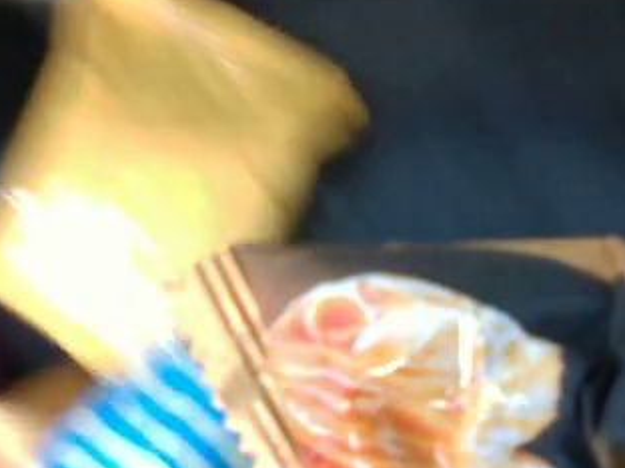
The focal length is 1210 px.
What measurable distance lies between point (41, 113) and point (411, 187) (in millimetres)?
126

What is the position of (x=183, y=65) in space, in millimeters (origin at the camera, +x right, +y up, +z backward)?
(-33, 44, -314)

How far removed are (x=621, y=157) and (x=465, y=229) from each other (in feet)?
0.13

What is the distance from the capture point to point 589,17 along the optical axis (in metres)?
0.29

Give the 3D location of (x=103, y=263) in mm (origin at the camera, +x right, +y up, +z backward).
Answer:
(-54, -7, -313)

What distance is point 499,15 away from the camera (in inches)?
11.91

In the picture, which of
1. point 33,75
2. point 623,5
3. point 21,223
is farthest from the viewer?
point 33,75

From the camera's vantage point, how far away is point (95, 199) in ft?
1.03

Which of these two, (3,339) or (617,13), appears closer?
(617,13)

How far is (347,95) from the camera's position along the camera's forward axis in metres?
0.31

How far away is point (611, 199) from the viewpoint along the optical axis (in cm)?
28.2

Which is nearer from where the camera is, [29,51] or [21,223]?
[21,223]

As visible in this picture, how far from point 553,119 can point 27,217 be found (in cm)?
14.1

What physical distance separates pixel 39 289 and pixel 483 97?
0.13 meters

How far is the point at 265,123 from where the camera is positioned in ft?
1.00

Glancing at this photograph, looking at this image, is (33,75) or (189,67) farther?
(33,75)

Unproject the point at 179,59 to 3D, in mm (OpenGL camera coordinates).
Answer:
(-34, 45, -315)

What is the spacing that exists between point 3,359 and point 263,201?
0.11 m

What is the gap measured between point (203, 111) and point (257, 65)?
0.059 ft

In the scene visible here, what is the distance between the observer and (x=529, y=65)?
0.30m

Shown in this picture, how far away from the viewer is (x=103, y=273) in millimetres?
312

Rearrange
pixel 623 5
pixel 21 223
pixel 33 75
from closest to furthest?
1. pixel 623 5
2. pixel 21 223
3. pixel 33 75

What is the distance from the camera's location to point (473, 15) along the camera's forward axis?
0.31 metres
